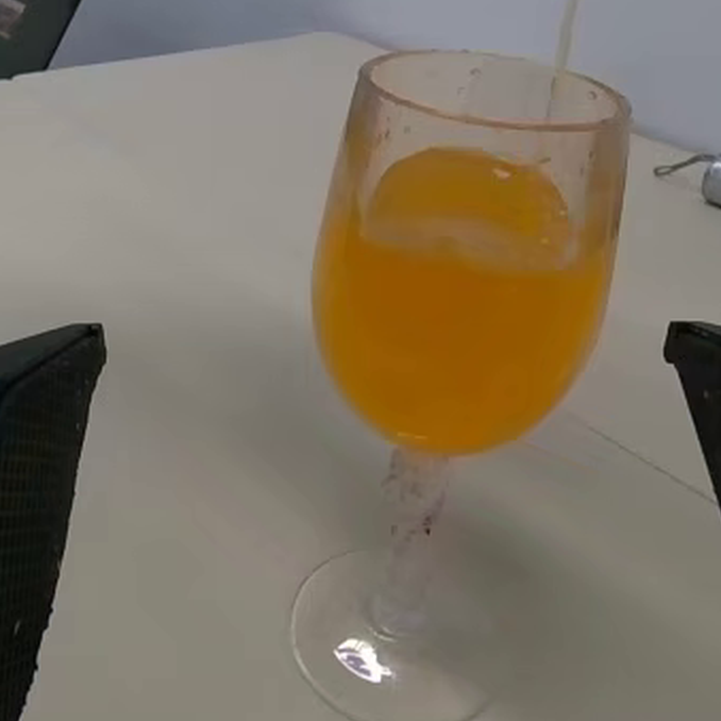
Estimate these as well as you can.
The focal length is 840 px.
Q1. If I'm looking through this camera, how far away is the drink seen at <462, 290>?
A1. 188 mm.

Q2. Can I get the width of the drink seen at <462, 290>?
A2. 72 mm.

